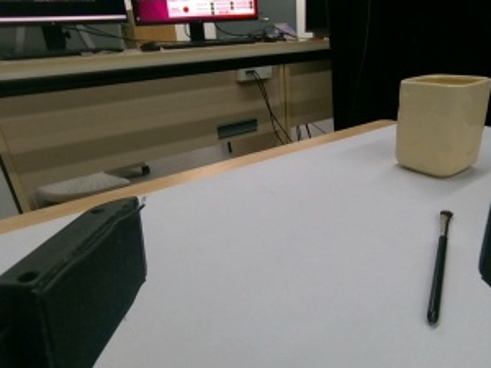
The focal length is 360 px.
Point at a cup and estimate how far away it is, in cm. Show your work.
Pixel: (442, 100)
Endpoints: (399, 121), (483, 128)
Apparent size = sqrt((483 - 399)^2 + (128 - 121)^2) = 84 px
Actual size: about 9.7 cm
Depth = focal length * actual size / apparent size = 360 * 9.7 / 84 = 41.6 cm
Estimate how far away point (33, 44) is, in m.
1.664
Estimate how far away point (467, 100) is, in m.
0.384
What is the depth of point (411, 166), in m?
0.444
